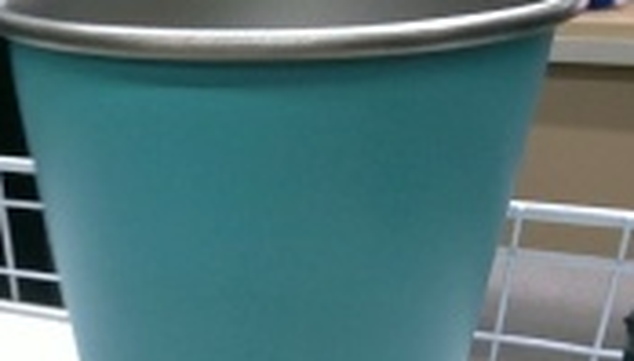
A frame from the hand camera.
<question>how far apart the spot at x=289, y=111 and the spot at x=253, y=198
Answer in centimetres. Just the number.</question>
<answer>1.2</answer>
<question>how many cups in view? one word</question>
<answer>one</answer>
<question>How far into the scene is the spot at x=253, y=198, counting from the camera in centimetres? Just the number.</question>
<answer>9.5</answer>
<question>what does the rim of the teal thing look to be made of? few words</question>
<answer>bare silvery metal</answer>
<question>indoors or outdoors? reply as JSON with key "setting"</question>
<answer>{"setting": "indoors"}</answer>
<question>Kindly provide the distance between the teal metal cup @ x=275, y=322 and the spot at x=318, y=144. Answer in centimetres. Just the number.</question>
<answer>2.5</answer>
